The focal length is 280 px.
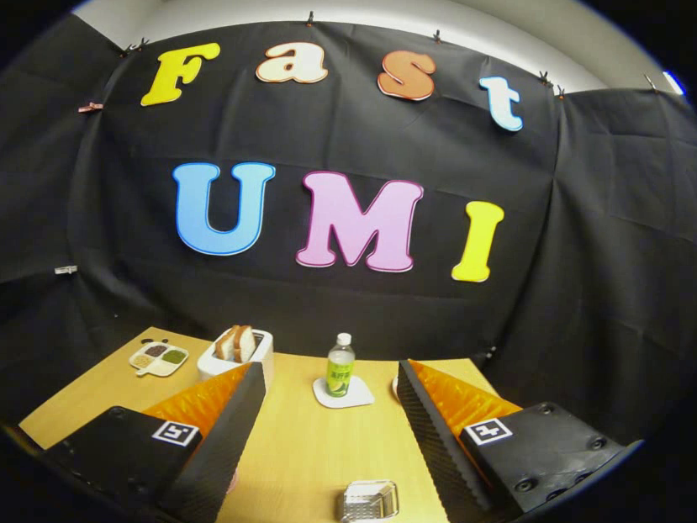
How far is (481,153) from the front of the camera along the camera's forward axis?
774mm

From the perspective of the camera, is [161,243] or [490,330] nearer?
[161,243]

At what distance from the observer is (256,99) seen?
686mm

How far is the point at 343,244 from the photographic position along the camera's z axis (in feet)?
2.63

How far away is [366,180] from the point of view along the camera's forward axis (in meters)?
0.77

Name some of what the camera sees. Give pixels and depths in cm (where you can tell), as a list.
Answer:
- green-labelled plastic bottle [340, 366]: 57.4 cm
- small silver wire cutlery holder [367, 502]
- divided condiment dish [159, 358]: 63.2 cm
- light wooden table [304, 447]: 43.0 cm

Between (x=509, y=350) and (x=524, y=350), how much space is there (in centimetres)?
7.0

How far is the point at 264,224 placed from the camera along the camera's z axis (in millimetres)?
780

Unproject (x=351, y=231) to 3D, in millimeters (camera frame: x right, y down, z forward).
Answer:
(10, -99, 794)

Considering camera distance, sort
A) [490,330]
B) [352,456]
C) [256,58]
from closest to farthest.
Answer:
[352,456] < [256,58] < [490,330]

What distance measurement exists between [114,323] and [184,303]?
433 mm

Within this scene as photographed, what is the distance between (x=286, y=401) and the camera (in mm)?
588

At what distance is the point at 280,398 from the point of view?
596mm

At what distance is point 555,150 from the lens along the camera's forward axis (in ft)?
2.58

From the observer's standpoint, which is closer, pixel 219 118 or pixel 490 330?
pixel 219 118

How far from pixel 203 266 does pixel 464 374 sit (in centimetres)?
91.1

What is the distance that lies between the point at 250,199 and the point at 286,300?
370 mm

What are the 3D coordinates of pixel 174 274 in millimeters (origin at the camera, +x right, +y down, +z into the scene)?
(-586, 53, 800)
